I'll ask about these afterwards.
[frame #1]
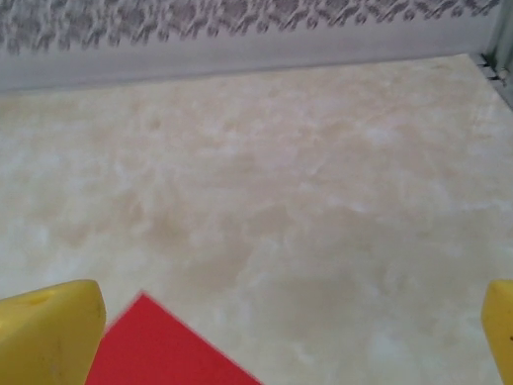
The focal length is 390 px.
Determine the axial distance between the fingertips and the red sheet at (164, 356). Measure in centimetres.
8.9 cm.

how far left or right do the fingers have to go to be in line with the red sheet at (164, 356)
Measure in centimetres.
7.8 cm left.

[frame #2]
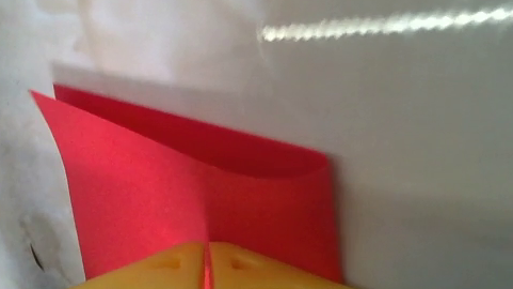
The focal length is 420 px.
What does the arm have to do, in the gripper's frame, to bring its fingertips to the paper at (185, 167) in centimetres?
0.5 cm left, 2.1 cm up, 0.6 cm forward.

